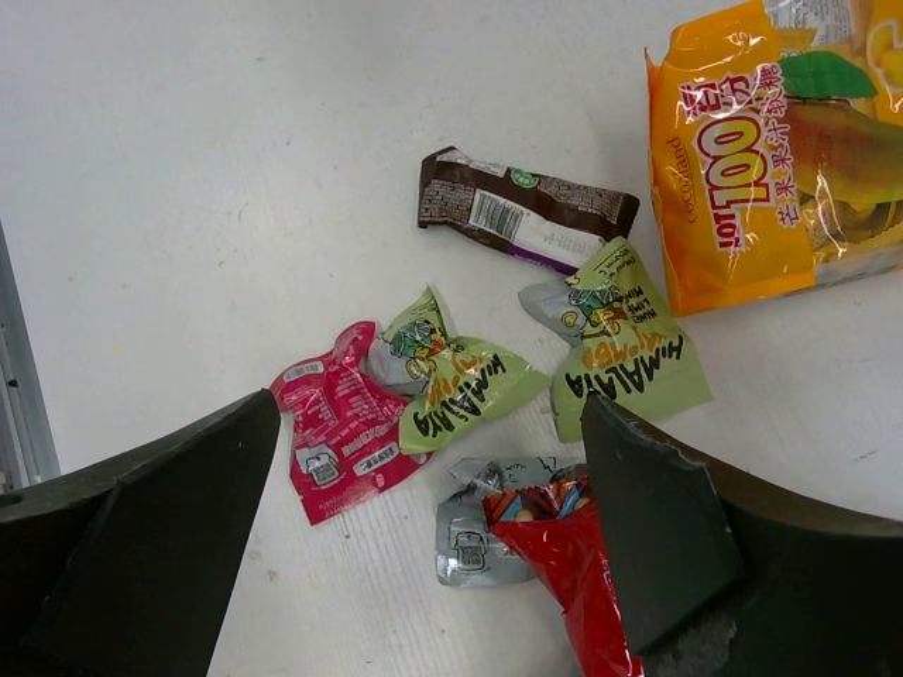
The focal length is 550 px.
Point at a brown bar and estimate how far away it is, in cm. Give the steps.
Location: (522, 212)
Edge pixels: (419, 187), (613, 238)
Size in the image = √((613 - 419)² + (238 - 187)²) = 201 px
Real size ≈ 11.7 cm
Distance from the camera = focal length × real size / size in the image = 550 × 11.7 / 201 = 32.0 cm
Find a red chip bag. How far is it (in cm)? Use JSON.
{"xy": [572, 580], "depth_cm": 22.7}
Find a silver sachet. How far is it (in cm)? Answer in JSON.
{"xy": [473, 529], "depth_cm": 30.1}
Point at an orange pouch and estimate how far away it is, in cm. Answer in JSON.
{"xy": [769, 155], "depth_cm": 24.0}
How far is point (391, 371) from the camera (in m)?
0.308
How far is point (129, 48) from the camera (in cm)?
38.3
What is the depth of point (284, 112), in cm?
36.2
